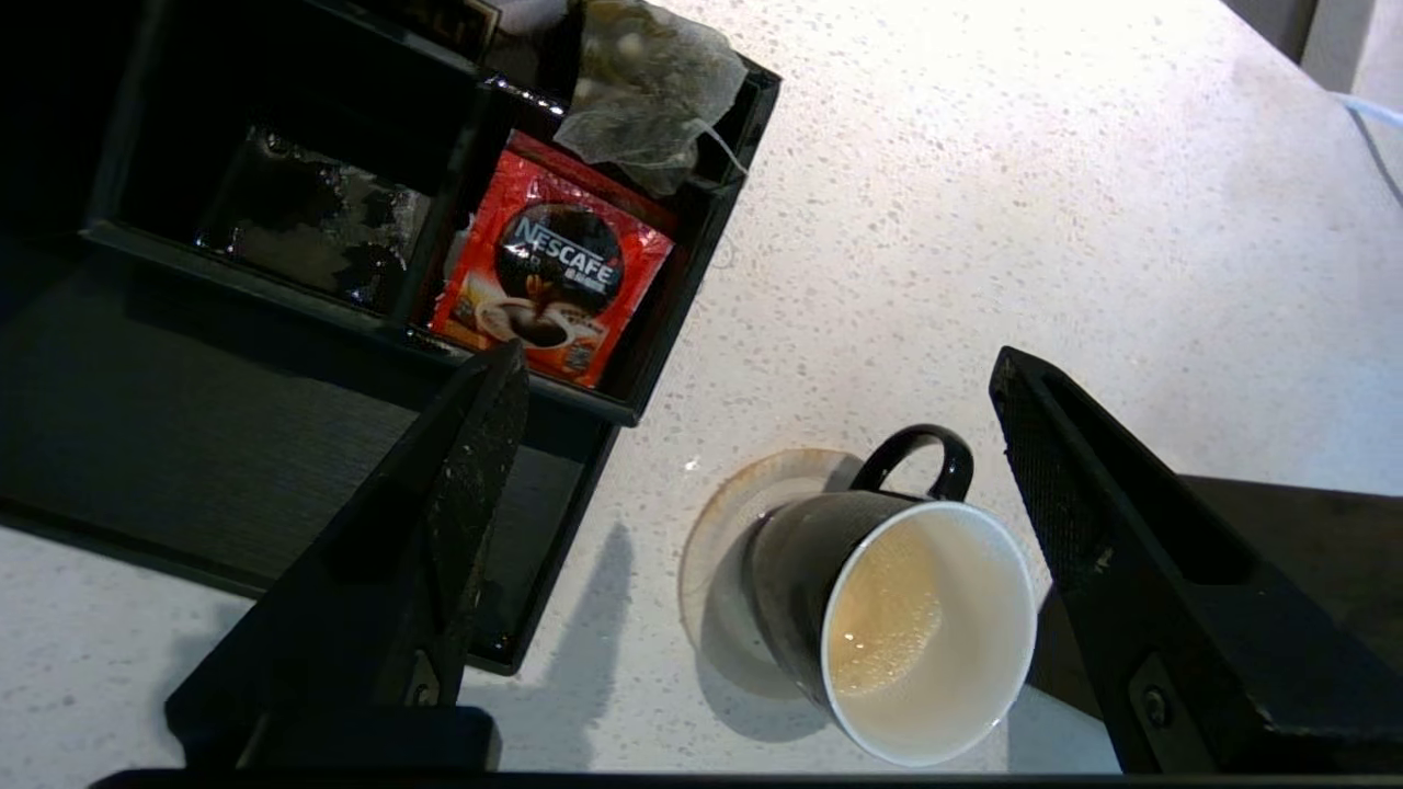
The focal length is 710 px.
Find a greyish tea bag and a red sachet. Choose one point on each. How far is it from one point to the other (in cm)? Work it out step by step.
Greyish tea bag: at (648, 98), depth ≈ 20.7 cm
Red sachet: at (554, 281), depth ≈ 25.4 cm
Gap in the image plane ≈ 5.9 cm
Depth gap = 25.4 - 20.7 = 4.7 cm
Straight-line distance = √(gap in the image plane² + depth gap²) = √(5.9² + 4.7²) = 7.5 cm
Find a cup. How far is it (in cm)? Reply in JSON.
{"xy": [910, 625], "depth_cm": 28.9}
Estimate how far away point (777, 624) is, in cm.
28.5
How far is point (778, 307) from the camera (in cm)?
33.6
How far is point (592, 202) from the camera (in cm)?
24.8
